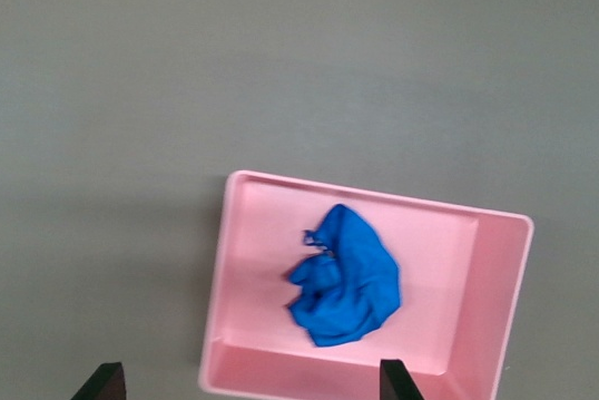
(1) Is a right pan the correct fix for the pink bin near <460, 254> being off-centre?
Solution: Yes.
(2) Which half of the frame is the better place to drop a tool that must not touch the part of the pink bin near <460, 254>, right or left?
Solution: Left.
